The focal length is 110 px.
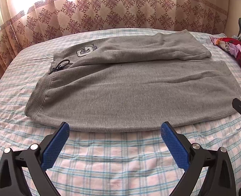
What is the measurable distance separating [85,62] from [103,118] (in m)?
0.18

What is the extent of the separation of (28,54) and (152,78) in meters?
0.65

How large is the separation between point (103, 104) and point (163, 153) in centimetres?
16.8

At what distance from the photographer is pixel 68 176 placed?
0.497ft

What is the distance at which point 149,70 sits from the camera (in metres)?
0.32

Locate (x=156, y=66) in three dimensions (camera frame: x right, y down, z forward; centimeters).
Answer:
(11.7, -10.0, 33.5)

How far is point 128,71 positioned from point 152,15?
2.067 ft

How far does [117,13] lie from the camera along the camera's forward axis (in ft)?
2.16

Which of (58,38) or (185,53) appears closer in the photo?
(185,53)

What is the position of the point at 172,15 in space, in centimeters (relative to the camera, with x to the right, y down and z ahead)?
(40.2, -61.1, 60.7)

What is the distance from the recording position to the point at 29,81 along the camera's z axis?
1.076ft

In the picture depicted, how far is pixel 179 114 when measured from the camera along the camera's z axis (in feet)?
0.76

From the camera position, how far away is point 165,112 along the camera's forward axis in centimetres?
23.8

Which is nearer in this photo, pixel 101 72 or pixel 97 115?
pixel 97 115

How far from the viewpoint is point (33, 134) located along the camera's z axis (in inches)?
8.37

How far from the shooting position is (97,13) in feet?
1.90

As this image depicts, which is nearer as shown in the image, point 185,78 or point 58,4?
point 185,78

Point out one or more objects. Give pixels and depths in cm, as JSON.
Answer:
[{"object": "dark drawstring", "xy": [60, 65], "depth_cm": 30.6}, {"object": "checked sheet", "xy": [115, 165], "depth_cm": 17.8}]
